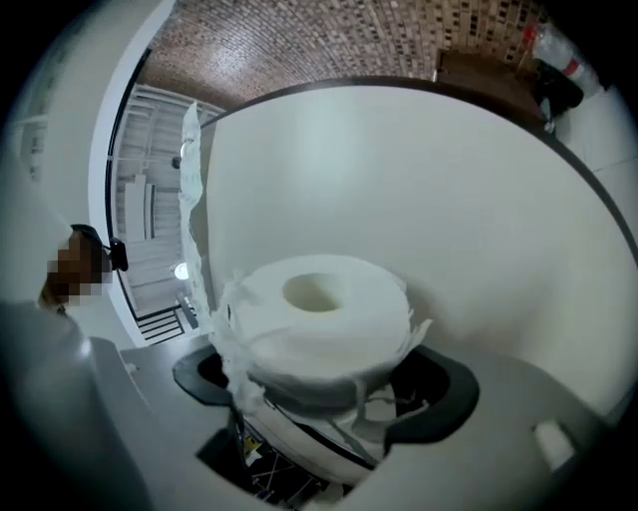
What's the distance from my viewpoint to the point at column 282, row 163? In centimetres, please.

16.9 centimetres

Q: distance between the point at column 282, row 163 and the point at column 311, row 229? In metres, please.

0.093 metres

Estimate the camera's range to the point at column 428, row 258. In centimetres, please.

11.1 centimetres

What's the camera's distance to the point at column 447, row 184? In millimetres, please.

89 millimetres

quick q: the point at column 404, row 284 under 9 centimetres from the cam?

No

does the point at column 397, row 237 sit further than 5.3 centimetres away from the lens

Yes

